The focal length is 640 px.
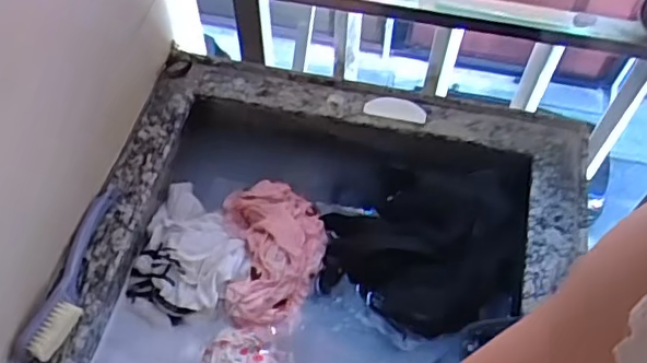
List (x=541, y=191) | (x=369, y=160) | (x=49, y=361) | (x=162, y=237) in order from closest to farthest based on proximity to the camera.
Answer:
(x=49, y=361) < (x=541, y=191) < (x=162, y=237) < (x=369, y=160)

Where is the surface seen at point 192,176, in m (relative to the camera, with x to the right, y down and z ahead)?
(-0.217, -0.008, 1.070)

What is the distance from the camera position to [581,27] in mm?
774

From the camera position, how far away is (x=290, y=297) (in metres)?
0.854

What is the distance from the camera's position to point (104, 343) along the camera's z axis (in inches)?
32.56

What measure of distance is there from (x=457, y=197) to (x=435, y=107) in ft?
0.416

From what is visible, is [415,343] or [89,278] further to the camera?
[415,343]

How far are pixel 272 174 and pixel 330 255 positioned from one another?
0.221 meters

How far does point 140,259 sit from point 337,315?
27.4 centimetres

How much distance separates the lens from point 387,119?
0.884 meters

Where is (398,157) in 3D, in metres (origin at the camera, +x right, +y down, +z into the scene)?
(0.113, -0.036, 0.974)

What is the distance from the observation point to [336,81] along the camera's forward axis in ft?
3.020

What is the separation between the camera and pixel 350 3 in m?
0.792

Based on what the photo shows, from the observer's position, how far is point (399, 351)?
829 mm

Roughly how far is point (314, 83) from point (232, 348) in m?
0.382

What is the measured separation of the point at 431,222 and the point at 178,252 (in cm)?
33.7

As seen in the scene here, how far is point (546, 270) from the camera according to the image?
75.1 centimetres

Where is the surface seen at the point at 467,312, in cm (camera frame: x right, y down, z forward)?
(18.3, 16.6, 82.0)

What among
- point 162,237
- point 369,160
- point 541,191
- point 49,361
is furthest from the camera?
point 369,160

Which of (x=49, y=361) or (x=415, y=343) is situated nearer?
(x=49, y=361)

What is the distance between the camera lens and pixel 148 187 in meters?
0.829

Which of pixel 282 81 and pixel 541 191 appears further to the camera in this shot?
pixel 282 81

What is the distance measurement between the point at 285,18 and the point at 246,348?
0.593 m
